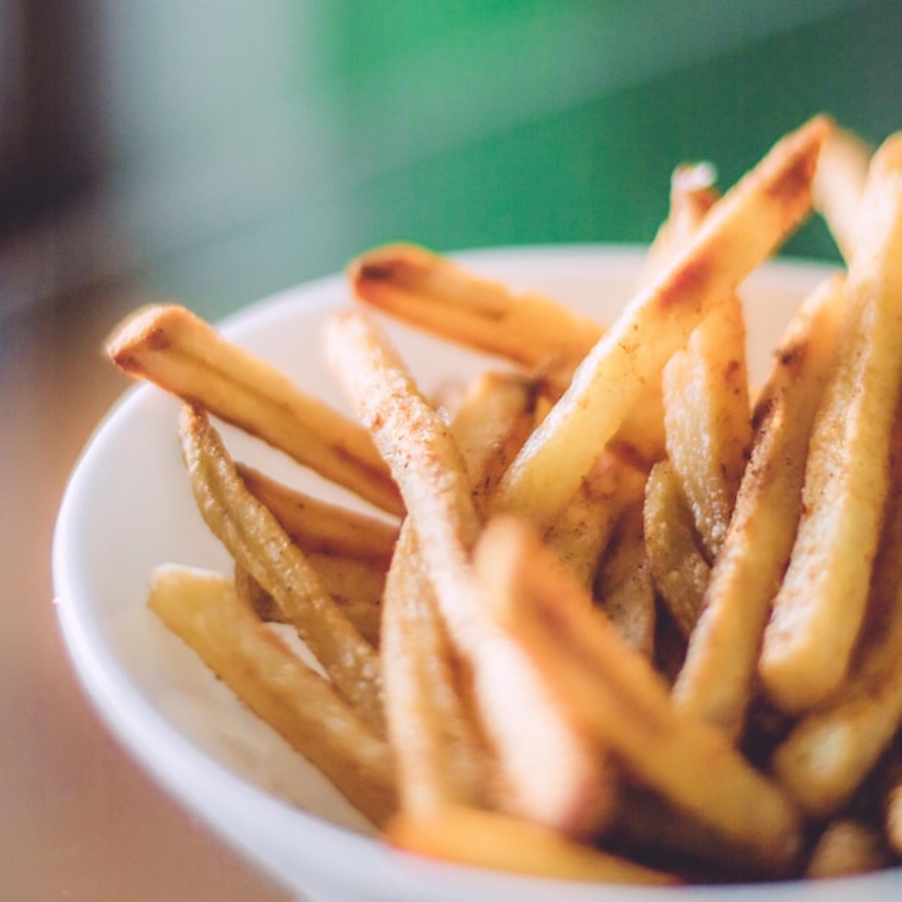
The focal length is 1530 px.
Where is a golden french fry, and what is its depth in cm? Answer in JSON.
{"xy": [461, 592], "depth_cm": 19.5}
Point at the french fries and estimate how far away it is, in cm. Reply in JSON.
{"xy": [660, 326], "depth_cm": 23.1}
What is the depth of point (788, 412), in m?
0.234
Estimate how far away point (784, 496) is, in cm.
22.1
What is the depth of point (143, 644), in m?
0.228
